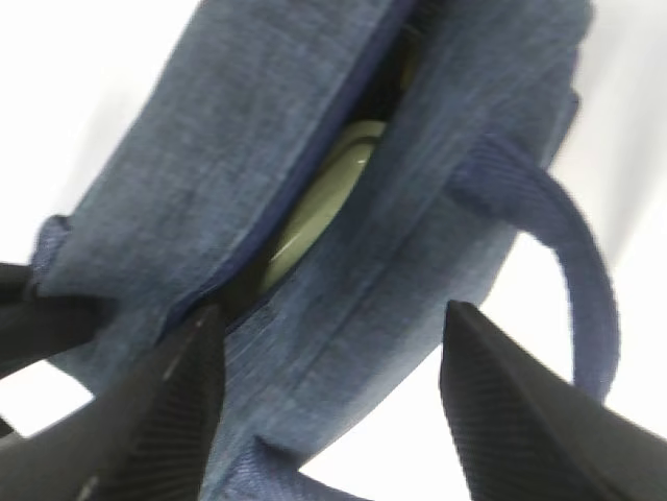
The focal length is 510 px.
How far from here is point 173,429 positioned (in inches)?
3.38

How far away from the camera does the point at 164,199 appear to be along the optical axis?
0.155m

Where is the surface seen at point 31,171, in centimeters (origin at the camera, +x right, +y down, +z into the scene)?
(-26.4, -5.2, 44.8)

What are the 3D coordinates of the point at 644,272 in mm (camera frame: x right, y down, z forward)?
(170, 23, 284)

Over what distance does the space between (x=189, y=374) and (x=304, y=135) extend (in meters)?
0.078

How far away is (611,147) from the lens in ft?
0.950

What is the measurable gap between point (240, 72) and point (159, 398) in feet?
0.304

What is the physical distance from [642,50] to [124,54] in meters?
0.363

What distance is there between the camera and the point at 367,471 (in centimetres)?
34.5

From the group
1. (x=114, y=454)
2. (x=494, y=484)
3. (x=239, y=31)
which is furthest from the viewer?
(x=239, y=31)

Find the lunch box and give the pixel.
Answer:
(318, 204)

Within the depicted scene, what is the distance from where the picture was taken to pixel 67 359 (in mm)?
194

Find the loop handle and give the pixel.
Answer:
(568, 245)

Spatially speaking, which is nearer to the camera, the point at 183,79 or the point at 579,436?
the point at 579,436

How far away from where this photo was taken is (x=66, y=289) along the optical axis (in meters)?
0.174

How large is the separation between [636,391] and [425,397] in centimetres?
11.9

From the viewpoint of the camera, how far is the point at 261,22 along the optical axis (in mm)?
138

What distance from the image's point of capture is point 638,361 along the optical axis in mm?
285

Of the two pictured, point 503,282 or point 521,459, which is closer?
point 521,459
